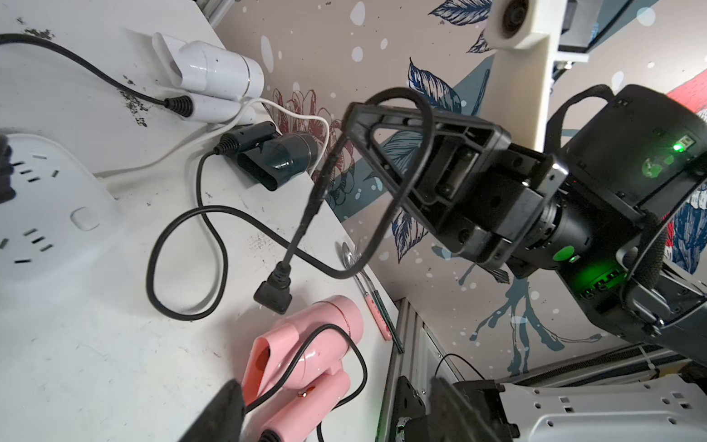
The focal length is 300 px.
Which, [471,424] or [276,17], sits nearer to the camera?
[471,424]

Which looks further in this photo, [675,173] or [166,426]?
[166,426]

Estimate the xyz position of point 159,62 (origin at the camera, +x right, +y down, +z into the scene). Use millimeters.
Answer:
(-265, -202, 398)

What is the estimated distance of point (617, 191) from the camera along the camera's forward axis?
20.7 centimetres

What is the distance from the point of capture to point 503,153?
174 millimetres

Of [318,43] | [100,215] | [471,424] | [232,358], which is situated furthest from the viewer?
[318,43]

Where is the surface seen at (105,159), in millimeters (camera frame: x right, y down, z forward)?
(-235, -55, 274)

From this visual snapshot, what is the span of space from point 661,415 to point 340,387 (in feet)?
1.09

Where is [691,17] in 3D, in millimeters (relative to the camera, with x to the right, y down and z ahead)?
(449, -255, 435)

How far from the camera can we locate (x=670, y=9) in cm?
43.7

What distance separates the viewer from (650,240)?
21.3cm

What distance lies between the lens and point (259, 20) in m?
0.61

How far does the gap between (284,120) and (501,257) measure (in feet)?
1.88

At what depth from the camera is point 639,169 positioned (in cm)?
19.8

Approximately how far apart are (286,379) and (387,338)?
314mm

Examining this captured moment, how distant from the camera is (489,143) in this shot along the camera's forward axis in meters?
0.17

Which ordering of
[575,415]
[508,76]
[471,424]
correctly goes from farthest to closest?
[575,415] → [508,76] → [471,424]

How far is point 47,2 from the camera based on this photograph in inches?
11.72

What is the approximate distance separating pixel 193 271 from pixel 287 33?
1.646 feet

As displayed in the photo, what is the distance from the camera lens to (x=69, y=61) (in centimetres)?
28.8

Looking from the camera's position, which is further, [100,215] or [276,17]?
[276,17]

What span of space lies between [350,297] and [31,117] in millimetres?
437

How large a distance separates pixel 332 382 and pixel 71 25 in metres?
0.46
